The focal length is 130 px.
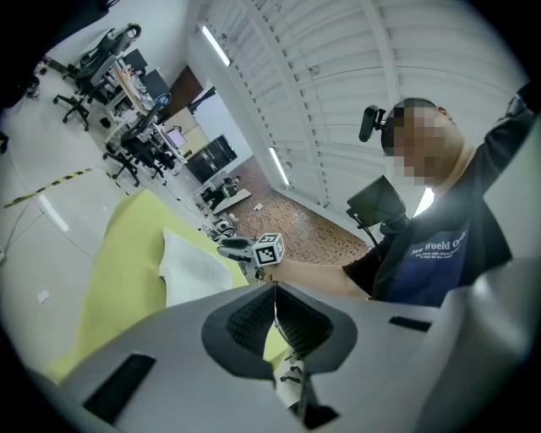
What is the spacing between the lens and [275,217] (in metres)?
3.97

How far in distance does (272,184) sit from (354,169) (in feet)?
10.49

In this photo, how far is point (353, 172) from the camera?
2.08 meters

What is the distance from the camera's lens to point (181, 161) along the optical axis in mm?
1781

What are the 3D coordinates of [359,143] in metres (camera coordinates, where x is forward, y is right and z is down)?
(1.571, 1.323, -1.134)

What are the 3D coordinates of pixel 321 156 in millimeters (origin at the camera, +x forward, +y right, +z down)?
(2451, 1026, -1280)

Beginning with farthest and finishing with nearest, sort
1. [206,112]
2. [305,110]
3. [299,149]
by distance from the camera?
[206,112]
[299,149]
[305,110]

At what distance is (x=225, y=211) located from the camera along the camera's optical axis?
524.8cm

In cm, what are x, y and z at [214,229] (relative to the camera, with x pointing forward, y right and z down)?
(348.1, -167.7, 34.4)

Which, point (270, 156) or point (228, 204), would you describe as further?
point (228, 204)

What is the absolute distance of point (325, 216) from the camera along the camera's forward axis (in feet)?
10.64

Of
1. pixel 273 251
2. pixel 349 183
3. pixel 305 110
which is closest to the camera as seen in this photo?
pixel 273 251

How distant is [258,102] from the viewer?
254.1 centimetres

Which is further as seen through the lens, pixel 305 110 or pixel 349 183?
pixel 349 183

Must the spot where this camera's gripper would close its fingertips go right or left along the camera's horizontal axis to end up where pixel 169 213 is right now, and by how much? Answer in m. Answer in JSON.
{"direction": "left", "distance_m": 0.448}

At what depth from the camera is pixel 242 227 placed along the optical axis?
4.27 metres

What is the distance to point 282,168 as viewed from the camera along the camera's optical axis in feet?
11.13

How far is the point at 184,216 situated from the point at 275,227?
2.36 metres

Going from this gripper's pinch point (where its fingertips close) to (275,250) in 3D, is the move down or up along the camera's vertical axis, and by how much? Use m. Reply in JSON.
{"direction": "down", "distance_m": 0.039}

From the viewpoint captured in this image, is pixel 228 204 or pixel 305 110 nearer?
pixel 305 110

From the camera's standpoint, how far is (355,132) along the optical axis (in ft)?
4.90

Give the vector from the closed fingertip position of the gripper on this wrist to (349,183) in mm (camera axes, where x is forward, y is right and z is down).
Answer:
(2247, 1565, -746)

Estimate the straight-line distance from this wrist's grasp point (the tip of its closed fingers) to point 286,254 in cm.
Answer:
305.6

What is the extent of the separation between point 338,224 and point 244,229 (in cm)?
283.2

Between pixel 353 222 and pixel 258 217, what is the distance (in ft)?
9.37

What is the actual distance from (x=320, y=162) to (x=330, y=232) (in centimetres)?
162.0

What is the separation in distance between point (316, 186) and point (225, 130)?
18.691 feet
